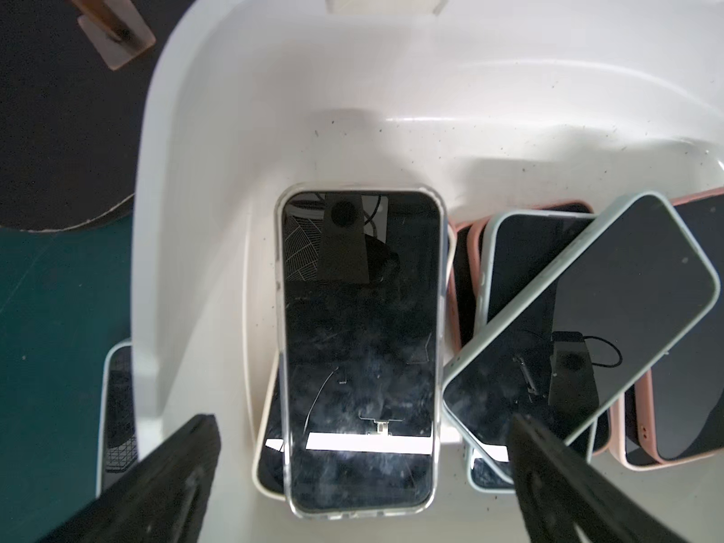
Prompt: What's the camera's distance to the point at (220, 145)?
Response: about 119 millimeters

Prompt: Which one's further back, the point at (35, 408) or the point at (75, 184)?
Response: the point at (35, 408)

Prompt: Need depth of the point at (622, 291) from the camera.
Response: about 156 millimeters

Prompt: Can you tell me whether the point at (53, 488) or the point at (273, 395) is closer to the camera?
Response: the point at (273, 395)

